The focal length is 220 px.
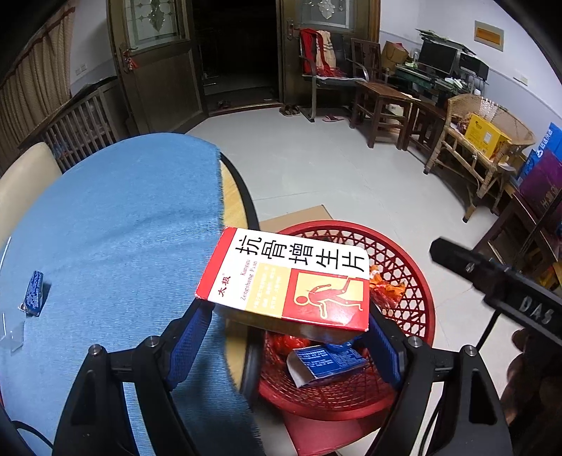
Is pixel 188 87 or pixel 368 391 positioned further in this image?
pixel 188 87

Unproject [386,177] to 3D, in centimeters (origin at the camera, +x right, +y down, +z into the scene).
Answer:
(71.5, -42.1, 127.5)

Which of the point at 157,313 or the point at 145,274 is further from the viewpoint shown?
the point at 145,274

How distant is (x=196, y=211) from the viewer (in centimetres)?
24.0

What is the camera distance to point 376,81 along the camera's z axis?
68.15 inches

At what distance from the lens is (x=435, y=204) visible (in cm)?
111.6

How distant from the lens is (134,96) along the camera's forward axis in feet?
3.619

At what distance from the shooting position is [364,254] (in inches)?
4.17

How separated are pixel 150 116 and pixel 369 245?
1944 millimetres

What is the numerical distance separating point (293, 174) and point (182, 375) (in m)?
1.325

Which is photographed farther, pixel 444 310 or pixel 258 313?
pixel 444 310

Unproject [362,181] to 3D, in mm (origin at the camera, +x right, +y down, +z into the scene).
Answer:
(517, -367, 1246)

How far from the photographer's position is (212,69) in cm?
262.6

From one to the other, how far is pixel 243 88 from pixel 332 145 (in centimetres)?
239.8

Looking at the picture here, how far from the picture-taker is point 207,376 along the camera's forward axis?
0.134m

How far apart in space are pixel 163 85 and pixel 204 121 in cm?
72.4

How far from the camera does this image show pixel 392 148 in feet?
5.036

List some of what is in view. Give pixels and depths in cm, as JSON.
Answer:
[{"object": "blue-covered bench", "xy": [115, 217], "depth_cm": 24.7}, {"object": "red-and-white medicine box", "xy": [288, 281], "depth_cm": 9.7}]
